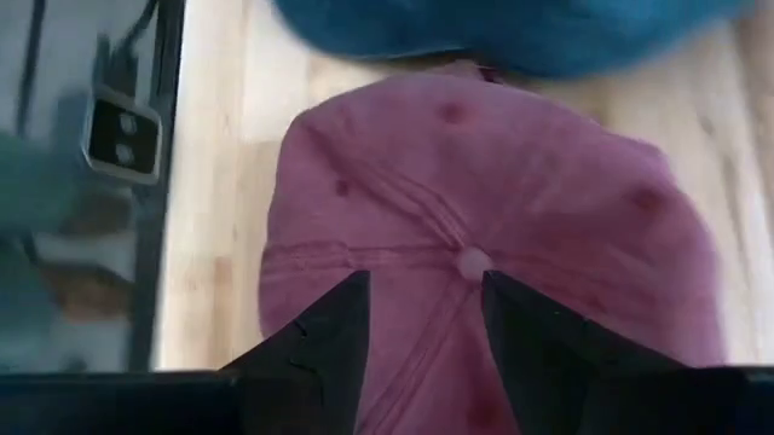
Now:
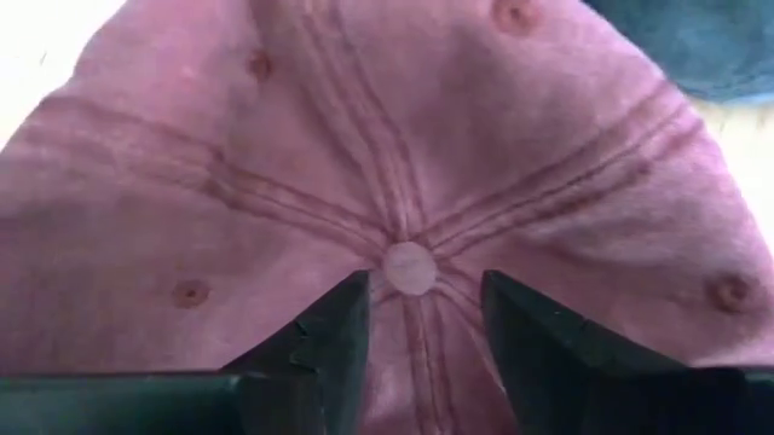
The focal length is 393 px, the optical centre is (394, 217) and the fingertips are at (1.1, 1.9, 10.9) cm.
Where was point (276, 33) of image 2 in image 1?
[344, 168]
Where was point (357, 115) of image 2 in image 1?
[405, 191]
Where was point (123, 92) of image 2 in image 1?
[292, 234]
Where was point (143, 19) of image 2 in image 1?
[287, 197]
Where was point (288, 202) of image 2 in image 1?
[387, 256]
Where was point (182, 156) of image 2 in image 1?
[328, 252]
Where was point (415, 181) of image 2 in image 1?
[454, 213]
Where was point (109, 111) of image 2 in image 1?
[290, 246]
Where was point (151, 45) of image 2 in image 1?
[295, 207]
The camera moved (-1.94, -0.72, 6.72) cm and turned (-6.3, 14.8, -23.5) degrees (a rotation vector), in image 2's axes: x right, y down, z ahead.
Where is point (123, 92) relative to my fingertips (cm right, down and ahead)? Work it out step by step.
In image 1: (292, 234)
Lens distortion: small
Without the rotation = (292, 234) rotated by (6.3, -14.8, 23.5) degrees = (186, 122)
Parallax in x = 186 - 123 = 63 px
Pixels from centre = 186 - 394 = -208 px
Depth = (focal length × move right - pixels from centre × move ahead) / parallax = (393 × (-1.94) - (-208) × 6.72) / 63 = (-762.42 - (-1397.76)) / 63 = 635.34 / 63 = 10.1 cm
Right of the camera ≈ -7.1 cm
Down from the camera ≈ -3.3 cm
From the fingertips = (right, down, depth) - fingertips = (-7.1, -3.3, 10.1) - (1.1, 1.9, 10.9) = (-8.2, -5.2, -0.8) cm
Between the fingers? no
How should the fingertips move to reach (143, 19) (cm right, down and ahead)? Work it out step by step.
In image 1: (287, 197)
Lens distortion: small
Without the rotation = (287, 197) rotated by (6.3, -14.8, 23.5) degrees = (196, 81)
Parallax in y = 81 - 19 = 62 px
Pixels from centre = 81 - 217 = -136 px
Depth = (focal length × move down - pixels from centre × move ahead) / parallax = (393 × (-0.72) - (-136) × 6.72) / 62 = (-282.96 - (-913.92)) / 62 = 630.96 / 62 = 10.2 cm
Right of the camera = (x - centre x) × depth / focal length = (143 - 394) × 10.2 / 393 = -6.5 cm
Down from the camera = (y - centre y) × depth / focal length = (19 - 217) × 10.2 / 393 = -5.1 cm
From the fingertips = (right, down, depth) - fingertips = (-6.5, -5.1, 10.2) - (1.1, 1.9, 10.9) = (-7.6, -7.0, -0.7) cm
Between the fingers? no
